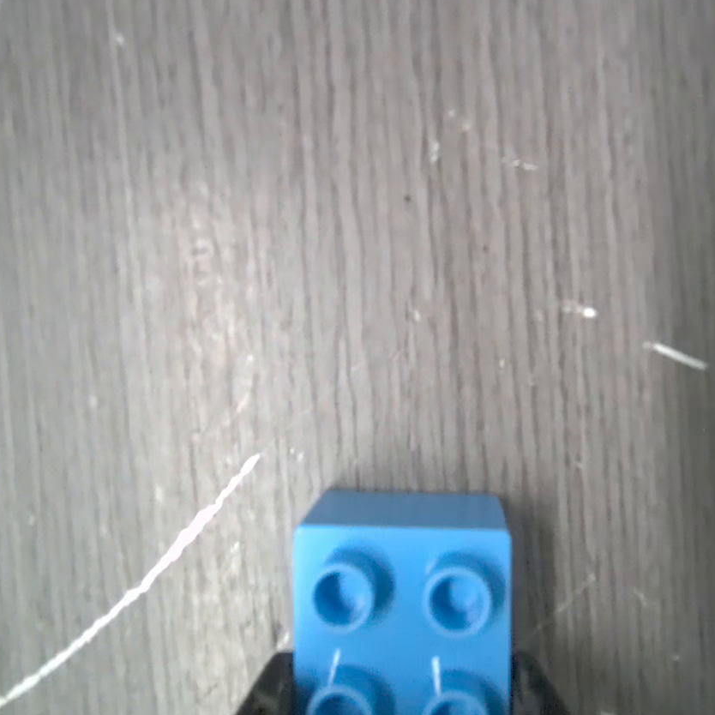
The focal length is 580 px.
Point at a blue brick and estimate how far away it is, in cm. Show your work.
Location: (400, 558)
Endpoints: (294, 675), (510, 675)
Size in the image = 510 - 294 = 216 px
Actual size ~ 3.2 cm
Distance = focal length * actual size / size in the image = 580 * 3.2 / 216 = 8.6 cm
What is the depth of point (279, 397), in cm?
10.3
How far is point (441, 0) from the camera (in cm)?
9.8
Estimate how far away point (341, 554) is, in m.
0.083
